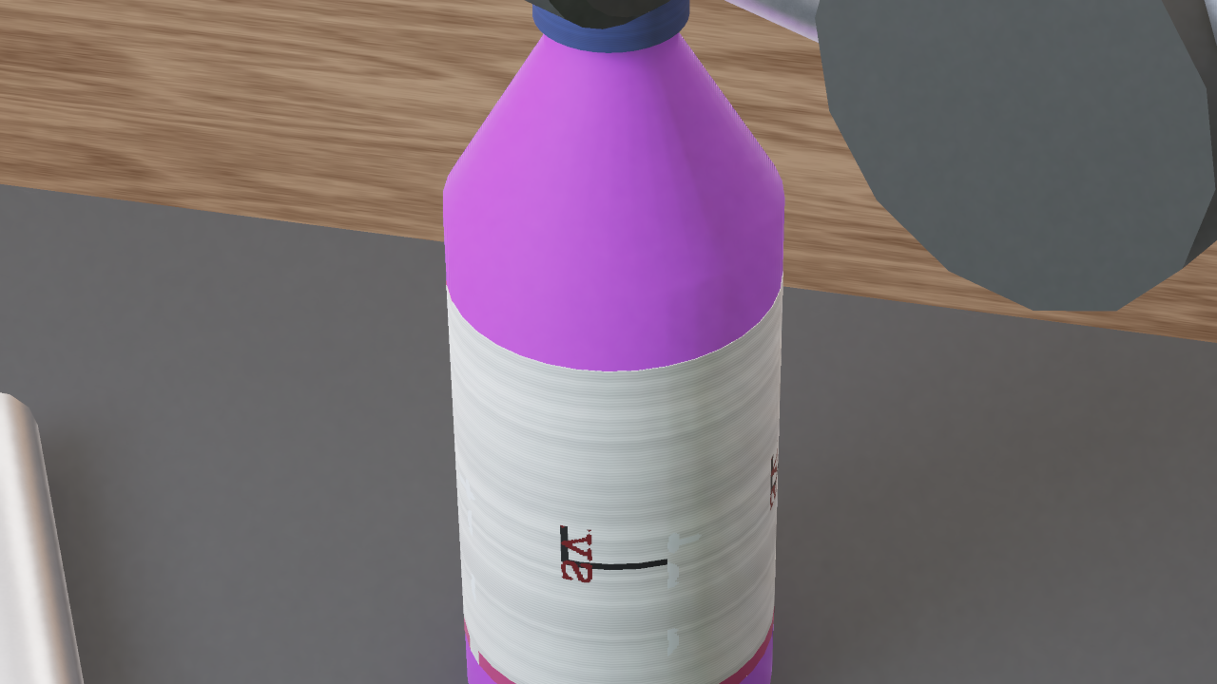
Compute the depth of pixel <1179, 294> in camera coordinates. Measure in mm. 1156 millimeters
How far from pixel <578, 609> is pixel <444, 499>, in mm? 108 millimeters
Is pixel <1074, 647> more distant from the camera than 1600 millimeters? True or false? false
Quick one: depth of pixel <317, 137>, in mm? 1207 millimeters
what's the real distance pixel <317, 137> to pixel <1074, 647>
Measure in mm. 570 millimeters
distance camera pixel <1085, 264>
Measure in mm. 384 millimeters
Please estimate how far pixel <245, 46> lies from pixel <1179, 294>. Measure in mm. 363 millimeters
